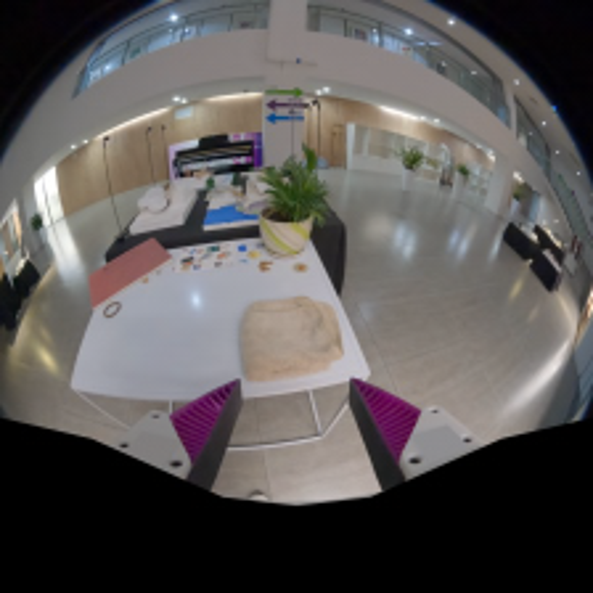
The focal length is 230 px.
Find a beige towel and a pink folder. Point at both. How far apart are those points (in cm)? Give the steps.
Beige towel: pixel (295, 334), depth ≈ 52.4 cm
Pink folder: pixel (125, 271), depth ≈ 70.4 cm
Gap across the image ≈ 67.7 cm
Depth gap = 70.4 - 52.4 = 18.0 cm
Straight-line distance = sqrt(gap across the image^2 + depth gap^2) = sqrt(67.7^2 + 18.0^2) = 70.1 cm
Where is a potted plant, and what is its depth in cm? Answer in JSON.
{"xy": [289, 205], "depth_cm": 65.6}
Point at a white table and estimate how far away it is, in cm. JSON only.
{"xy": [165, 337], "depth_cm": 52.1}
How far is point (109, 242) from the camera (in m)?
2.506
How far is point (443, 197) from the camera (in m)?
4.728
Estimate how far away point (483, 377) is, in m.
1.253
